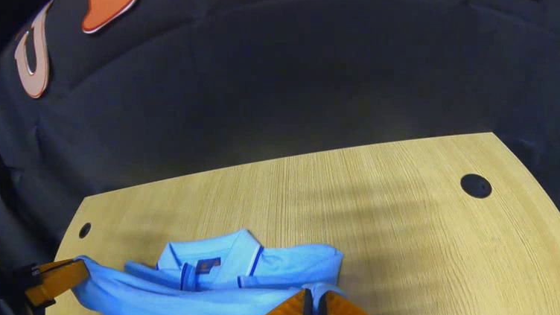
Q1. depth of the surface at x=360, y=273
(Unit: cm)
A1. 21.8 cm

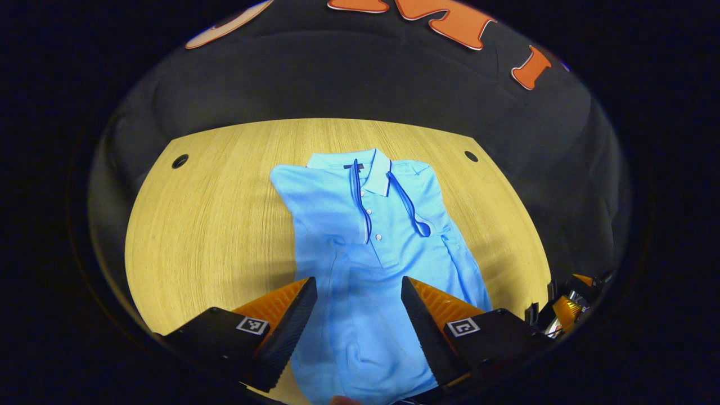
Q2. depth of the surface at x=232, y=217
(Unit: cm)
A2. 24.3 cm

